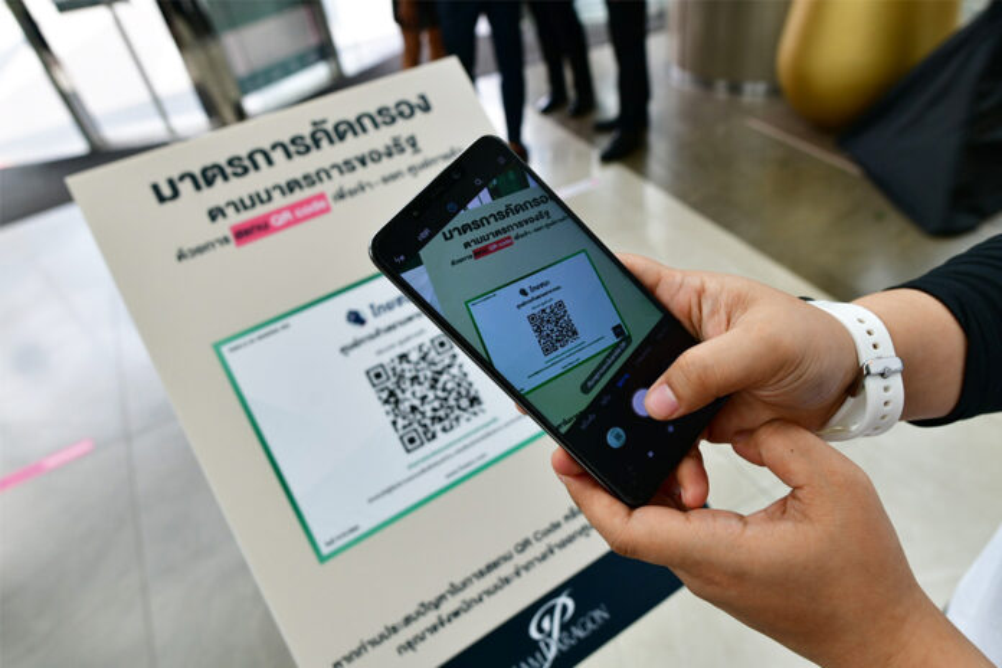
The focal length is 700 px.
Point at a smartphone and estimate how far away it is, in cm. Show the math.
Position in the image: (544, 313)
Endpoints: (432, 180), (674, 465)
Size in pixels = √((674 - 432)² + (465 - 180)²) = 374 px
Physical size ≈ 14.8 cm
Distance from the camera = focal length × physical size / size in pixels = 700 × 14.8 / 374 = 27.7 cm
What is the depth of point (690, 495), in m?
0.277
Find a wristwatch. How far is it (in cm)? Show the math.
Position in the image: (871, 379)
Endpoints: (861, 307), (870, 435)
Size in pixels = √((870 - 861)² + (435 - 307)²) = 128 px
Physical size ≈ 5.1 cm
Distance from the camera = focal length × physical size / size in pixels = 700 × 5.1 / 128 = 27.9 cm
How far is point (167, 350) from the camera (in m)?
0.299
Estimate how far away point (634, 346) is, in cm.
29.0
